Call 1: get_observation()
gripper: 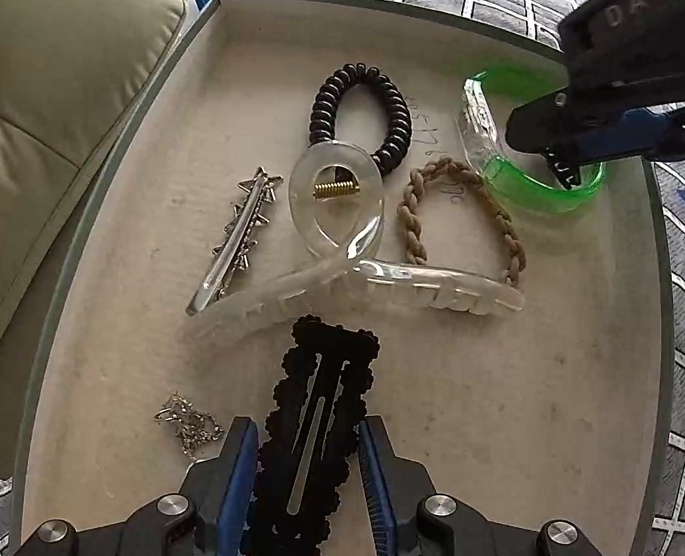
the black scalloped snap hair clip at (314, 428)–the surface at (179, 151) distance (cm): 13
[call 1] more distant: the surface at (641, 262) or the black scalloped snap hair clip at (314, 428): surface at (641, 262)
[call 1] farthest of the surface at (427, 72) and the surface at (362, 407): surface at (427, 72)
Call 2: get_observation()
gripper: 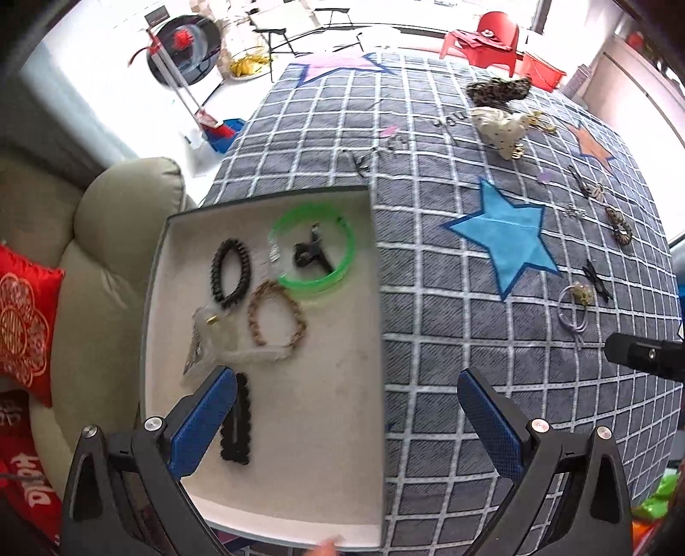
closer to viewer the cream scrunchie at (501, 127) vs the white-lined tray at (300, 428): white-lined tray
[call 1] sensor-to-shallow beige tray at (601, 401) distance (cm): 14
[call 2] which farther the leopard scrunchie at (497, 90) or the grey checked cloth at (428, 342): leopard scrunchie
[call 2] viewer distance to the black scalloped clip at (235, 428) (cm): 18
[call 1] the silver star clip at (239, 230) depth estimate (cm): 14
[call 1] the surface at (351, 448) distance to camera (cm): 12
